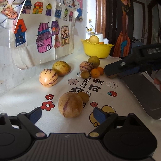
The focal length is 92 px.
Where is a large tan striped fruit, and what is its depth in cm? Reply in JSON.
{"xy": [70, 105], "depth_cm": 15.5}
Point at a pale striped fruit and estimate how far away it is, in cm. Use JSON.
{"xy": [48, 78], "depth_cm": 23.1}
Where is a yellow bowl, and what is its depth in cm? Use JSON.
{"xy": [97, 50], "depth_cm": 47.0}
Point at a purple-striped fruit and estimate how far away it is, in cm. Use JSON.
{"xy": [85, 66], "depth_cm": 30.5}
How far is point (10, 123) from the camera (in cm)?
6.6
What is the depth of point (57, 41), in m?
0.35
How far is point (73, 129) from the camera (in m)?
0.15
